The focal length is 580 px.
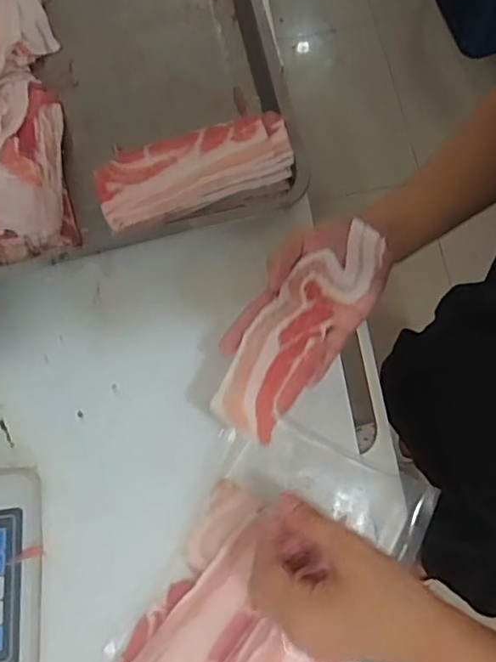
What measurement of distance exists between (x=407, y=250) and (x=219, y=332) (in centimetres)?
19.8

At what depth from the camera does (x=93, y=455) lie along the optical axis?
1.818 feet

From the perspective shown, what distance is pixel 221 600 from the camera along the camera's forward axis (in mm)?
503

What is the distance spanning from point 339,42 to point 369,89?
186 millimetres

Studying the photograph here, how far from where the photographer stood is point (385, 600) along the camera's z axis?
39.0 cm

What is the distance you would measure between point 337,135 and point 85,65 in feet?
4.464

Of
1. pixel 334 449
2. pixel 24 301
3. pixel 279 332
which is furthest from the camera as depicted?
pixel 24 301

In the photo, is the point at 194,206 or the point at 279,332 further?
the point at 194,206

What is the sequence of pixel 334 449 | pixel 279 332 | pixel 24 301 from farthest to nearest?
pixel 24 301 > pixel 334 449 > pixel 279 332

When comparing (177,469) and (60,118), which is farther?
(60,118)

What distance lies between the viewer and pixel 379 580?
395mm

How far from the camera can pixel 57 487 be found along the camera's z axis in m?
0.547

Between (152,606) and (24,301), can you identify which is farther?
(24,301)

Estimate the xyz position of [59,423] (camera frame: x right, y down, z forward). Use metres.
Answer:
(-0.170, 0.081, 0.561)

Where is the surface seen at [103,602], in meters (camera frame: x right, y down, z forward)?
(-0.119, 0.226, 0.528)

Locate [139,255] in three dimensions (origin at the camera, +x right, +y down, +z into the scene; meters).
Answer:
(-0.108, -0.080, 0.599)

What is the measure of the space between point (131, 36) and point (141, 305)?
0.312 metres

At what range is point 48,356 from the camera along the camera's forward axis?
1.891 ft

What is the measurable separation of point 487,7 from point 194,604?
1567mm

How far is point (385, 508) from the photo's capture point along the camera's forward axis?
524 millimetres

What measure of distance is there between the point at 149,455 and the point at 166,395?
5.5 centimetres

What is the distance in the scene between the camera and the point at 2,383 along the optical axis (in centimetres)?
57.3

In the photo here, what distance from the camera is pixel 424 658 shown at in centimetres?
38.0
